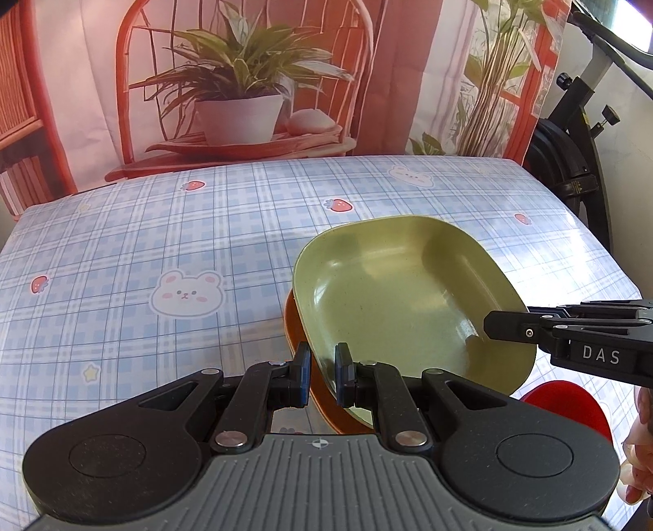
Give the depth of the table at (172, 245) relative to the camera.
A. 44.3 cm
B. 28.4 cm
B. 28.4 cm
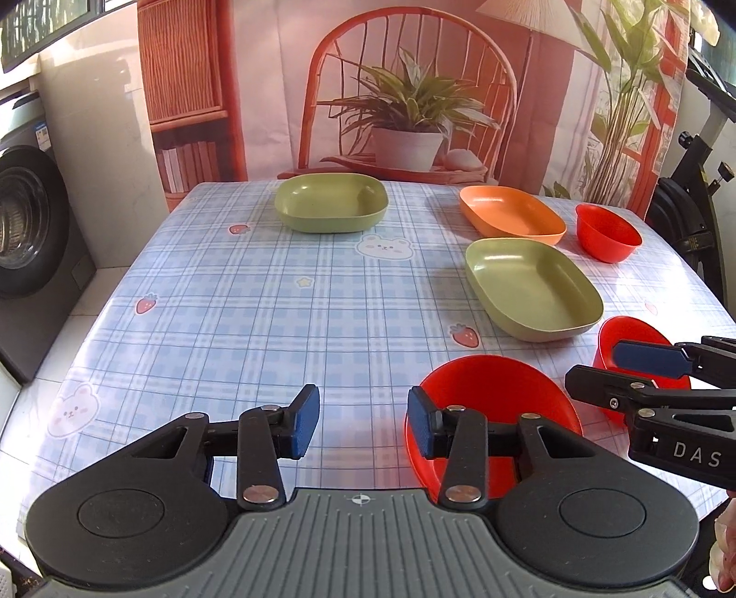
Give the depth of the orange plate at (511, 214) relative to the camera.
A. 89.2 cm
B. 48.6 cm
B. 48.6 cm
